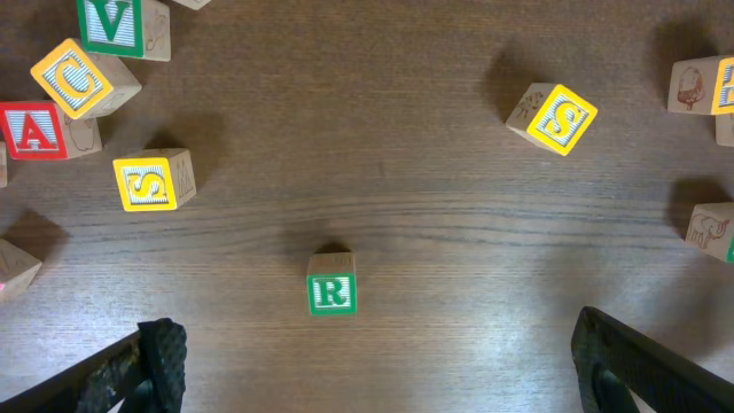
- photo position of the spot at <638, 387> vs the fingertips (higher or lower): lower
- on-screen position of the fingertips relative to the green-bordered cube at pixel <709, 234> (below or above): below
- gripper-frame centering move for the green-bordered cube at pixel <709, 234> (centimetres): right: 23.2, then down: 5.5
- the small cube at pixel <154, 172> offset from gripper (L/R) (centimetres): left: 11.8
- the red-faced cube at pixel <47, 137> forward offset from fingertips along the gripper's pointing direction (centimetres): 12.2
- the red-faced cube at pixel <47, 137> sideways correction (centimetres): left: 17.1
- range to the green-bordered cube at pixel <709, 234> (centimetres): 25.0
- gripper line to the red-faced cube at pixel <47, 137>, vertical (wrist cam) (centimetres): up: 1.9
